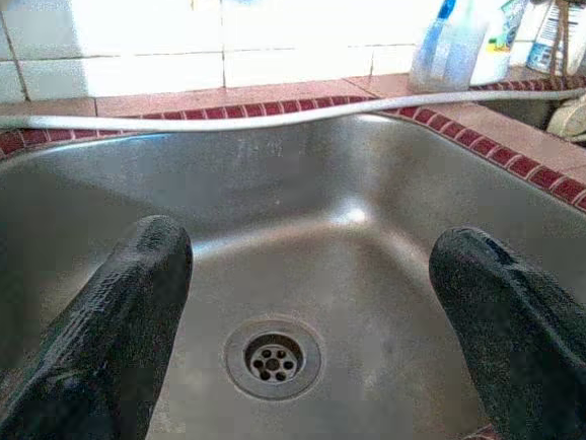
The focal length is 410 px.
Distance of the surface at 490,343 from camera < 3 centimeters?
No
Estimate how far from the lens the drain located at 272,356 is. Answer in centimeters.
34.6 centimeters
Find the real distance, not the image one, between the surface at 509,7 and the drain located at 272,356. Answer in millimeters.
437 millimeters
